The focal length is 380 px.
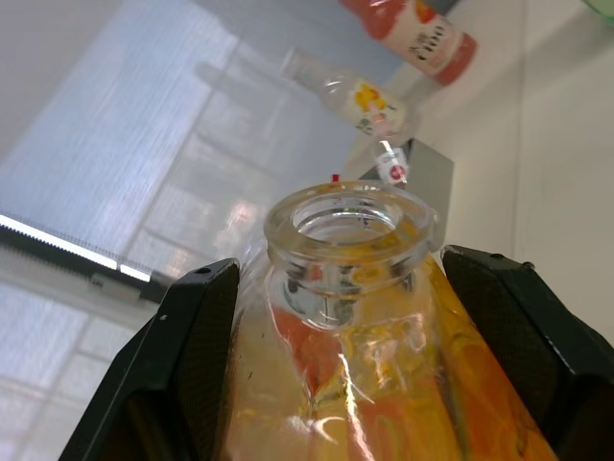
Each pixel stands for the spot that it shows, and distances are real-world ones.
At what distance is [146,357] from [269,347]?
28 millimetres

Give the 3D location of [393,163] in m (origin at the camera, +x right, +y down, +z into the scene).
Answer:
(0.085, -0.064, 0.362)

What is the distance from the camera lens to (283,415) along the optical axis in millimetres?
70

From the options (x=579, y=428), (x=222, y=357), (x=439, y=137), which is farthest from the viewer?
(x=439, y=137)

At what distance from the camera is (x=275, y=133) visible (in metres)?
0.826

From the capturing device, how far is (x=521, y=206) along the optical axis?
28.2cm

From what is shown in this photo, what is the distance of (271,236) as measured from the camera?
9.2 centimetres

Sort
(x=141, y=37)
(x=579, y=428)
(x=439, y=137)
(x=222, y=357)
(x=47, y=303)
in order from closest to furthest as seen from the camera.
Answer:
(x=579, y=428) → (x=222, y=357) → (x=439, y=137) → (x=47, y=303) → (x=141, y=37)

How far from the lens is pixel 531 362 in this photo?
0.213 feet

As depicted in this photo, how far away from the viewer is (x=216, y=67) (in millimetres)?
807

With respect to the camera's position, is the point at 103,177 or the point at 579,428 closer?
the point at 579,428

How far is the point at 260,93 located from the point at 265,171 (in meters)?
0.188

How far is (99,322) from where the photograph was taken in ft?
1.904

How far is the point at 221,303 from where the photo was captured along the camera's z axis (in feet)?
0.273

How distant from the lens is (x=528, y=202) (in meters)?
0.278

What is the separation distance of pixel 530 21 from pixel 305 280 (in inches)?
16.71

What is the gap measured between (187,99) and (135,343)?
0.780 m

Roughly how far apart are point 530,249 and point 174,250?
56.3 cm

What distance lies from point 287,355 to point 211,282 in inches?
0.86

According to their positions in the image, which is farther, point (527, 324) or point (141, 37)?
point (141, 37)

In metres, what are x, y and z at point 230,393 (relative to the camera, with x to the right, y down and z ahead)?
(-0.015, 0.033, 0.077)

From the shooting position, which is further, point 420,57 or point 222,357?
point 420,57

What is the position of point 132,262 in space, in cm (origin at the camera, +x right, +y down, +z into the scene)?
(-29.0, 5.3, 63.4)
